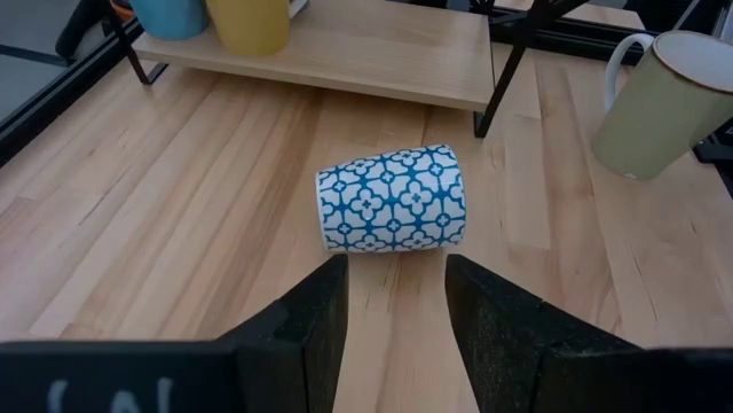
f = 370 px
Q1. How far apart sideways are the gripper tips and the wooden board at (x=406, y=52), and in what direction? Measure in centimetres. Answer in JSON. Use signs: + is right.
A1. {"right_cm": 3.2}

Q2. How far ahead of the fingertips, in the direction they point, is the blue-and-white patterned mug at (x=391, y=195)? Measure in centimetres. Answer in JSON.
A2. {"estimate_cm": 15.6}

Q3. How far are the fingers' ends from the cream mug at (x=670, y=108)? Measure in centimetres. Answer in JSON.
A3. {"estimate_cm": 36.0}

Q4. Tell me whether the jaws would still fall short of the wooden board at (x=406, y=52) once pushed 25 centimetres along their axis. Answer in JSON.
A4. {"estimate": true}

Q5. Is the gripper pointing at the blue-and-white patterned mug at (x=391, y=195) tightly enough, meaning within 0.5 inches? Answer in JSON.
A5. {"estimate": false}

